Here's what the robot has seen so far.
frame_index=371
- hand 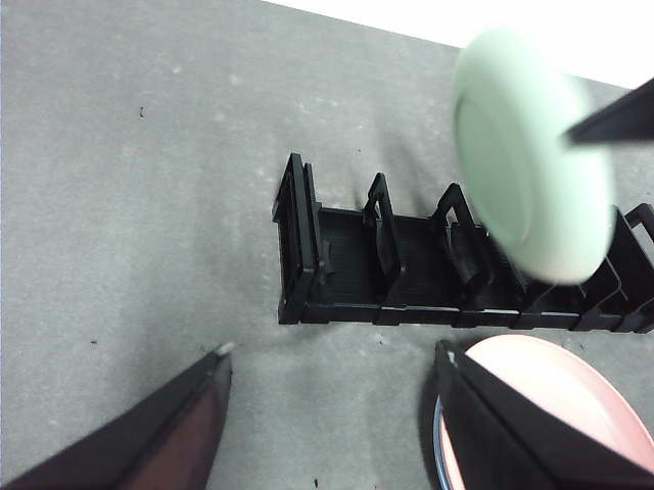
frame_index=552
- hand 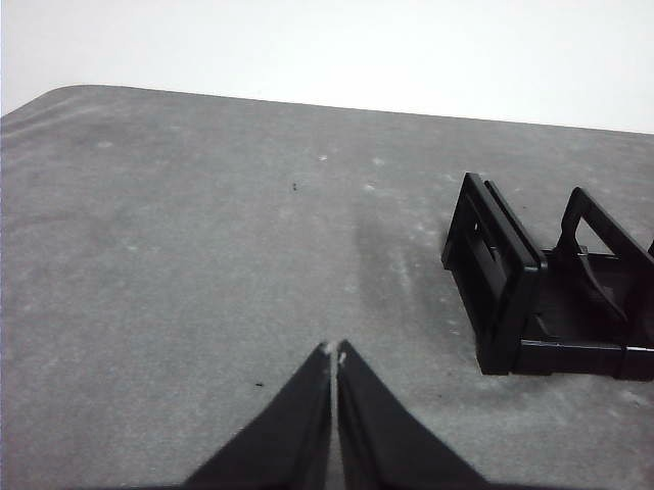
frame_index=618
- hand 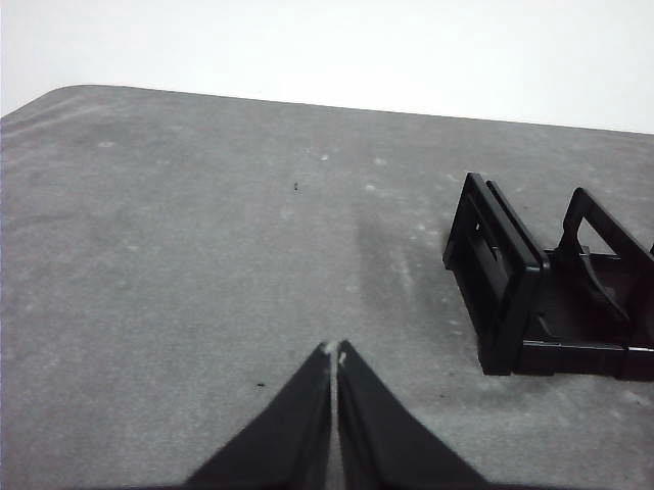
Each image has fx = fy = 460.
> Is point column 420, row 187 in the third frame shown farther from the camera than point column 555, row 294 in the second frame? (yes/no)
yes
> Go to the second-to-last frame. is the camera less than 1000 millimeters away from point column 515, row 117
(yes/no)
yes
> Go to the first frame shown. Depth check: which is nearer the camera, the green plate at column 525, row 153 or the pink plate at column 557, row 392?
the green plate
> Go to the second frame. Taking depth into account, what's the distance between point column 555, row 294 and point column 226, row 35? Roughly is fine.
541 millimeters
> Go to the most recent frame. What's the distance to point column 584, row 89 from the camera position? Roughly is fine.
694 millimeters
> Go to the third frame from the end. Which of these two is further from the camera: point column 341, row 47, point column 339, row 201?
point column 341, row 47
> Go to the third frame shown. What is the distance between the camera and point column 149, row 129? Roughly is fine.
555 millimeters
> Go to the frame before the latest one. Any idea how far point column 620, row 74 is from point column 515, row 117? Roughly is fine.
155 millimeters
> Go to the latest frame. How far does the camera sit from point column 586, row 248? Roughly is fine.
351 millimeters
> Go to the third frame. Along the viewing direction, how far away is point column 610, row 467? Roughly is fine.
234 millimeters
